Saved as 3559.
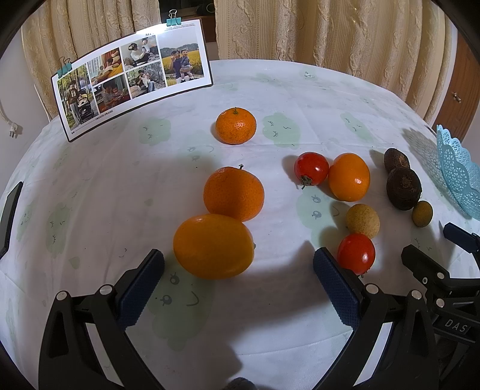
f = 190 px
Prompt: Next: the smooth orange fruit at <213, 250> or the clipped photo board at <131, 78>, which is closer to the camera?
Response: smooth orange fruit

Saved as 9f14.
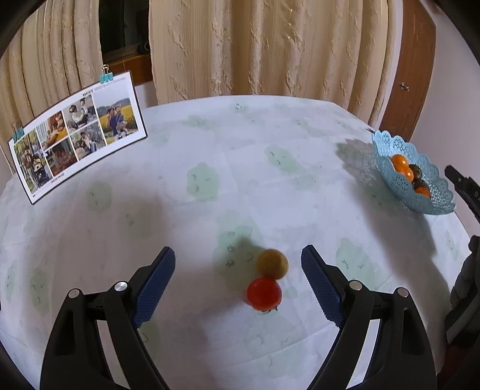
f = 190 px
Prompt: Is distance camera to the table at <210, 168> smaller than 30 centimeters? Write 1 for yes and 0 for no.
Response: 1

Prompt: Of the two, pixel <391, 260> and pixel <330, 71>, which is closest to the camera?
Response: pixel <391, 260>

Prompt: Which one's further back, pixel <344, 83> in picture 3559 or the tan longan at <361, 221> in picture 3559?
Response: pixel <344, 83> in picture 3559

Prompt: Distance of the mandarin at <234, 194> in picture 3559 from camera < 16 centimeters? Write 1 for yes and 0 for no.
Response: 1

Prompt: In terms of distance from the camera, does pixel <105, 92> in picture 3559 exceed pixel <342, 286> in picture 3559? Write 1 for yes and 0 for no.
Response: 1

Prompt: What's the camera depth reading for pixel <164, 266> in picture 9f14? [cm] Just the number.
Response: 9.3

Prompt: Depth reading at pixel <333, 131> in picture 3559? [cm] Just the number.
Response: 19.9

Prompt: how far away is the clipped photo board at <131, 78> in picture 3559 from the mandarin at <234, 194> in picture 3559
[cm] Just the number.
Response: 29.1

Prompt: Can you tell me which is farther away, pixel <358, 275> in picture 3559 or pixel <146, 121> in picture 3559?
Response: pixel <146, 121> in picture 3559

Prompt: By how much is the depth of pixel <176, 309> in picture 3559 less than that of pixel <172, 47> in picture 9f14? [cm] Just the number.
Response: 33.4

